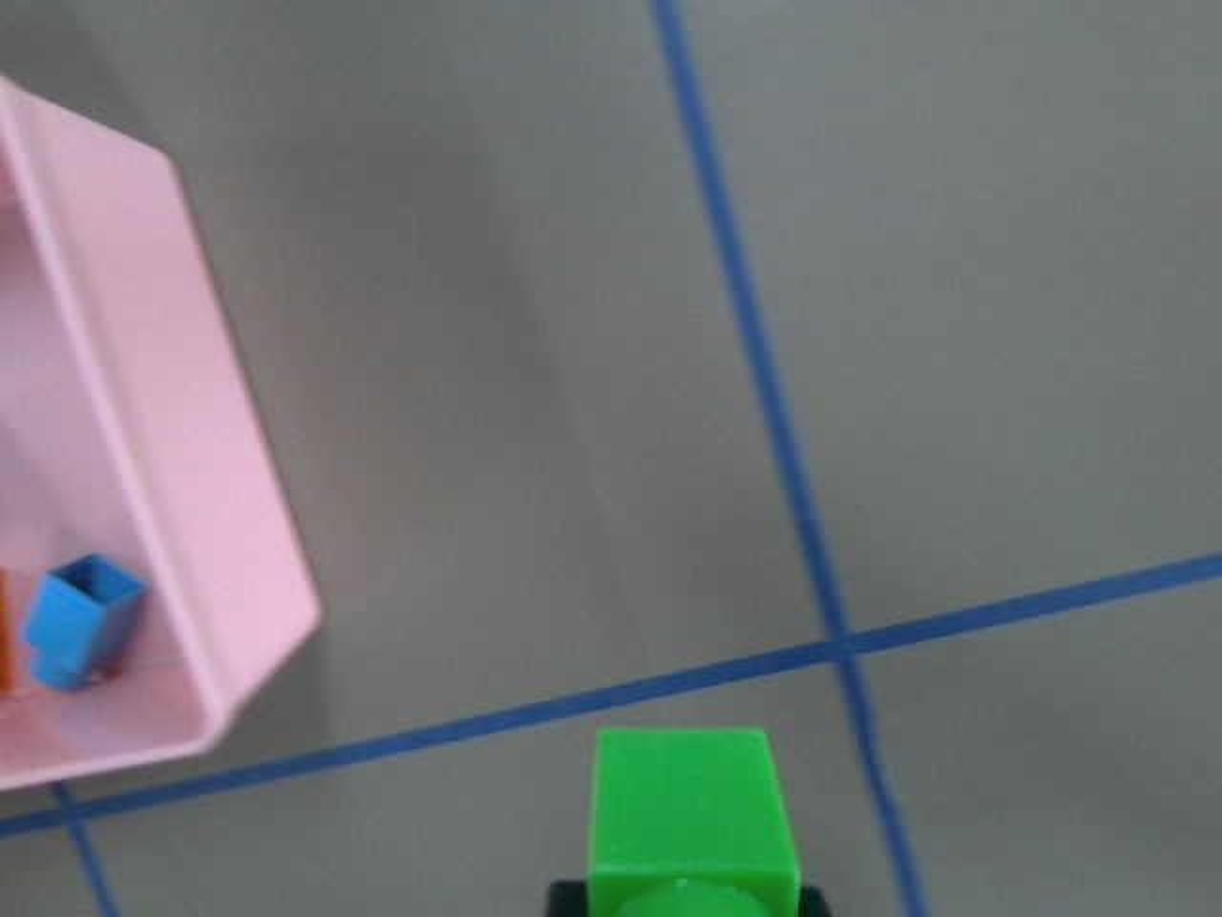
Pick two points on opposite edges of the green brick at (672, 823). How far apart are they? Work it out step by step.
Actual size ≈ 3.1 cm
Edges: (592, 823), (787, 823)
Size in the image = 787 − 592 = 195 px
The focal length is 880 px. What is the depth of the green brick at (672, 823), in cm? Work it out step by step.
Distance = focal length × actual size / size in the image = 880 × 3.1 / 195 = 14.0 cm
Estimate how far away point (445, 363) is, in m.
0.381
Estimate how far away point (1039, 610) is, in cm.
36.2
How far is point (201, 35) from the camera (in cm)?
37.5
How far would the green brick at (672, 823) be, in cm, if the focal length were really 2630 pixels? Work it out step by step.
Distance = focal length × actual size / size in the image = 2630 × 3.1 / 195 = 41.8 cm
